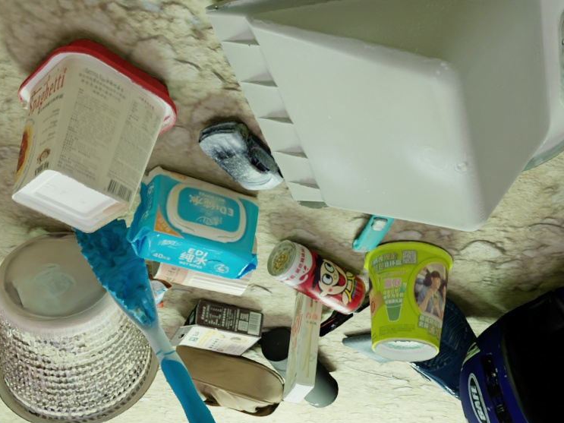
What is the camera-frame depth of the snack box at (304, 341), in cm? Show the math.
Edges: (308, 296), (295, 403)
True span parallel to the image plane ≈ 14.7 cm
Apparent span = √((308 - 295)² + (403 - 296)²) = 108 px
Focal length ≈ 700 px
Depth = focal length × true span / apparent span = 700 × 14.7 / 108 = 95.3 cm
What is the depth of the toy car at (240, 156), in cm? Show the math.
Edges: (210, 125), (274, 188)
True span parallel to the image plane ≈ 8.8 cm
Apparent span = √((274 - 210)² + (188 - 125)²) = 90 px
Depth = focal length × true span / apparent span = 700 × 8.8 / 90 = 68.4 cm
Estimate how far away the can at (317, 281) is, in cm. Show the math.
Edges: (271, 252), (363, 303)
True span parallel to the image plane ≈ 13.4 cm
Apparent span = √((363 - 271)² + (303 - 252)²) = 105 px
Depth = focal length × true span / apparent span = 700 × 13.4 / 105 = 89.3 cm
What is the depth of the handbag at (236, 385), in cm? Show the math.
Edges: (177, 353), (282, 379)
True span parallel to the image plane ≈ 18.7 cm
Apparent span = √((282 - 177)² + (379 - 353)²) = 108 px
Depth = focal length × true span / apparent span = 700 × 18.7 / 108 = 121.2 cm
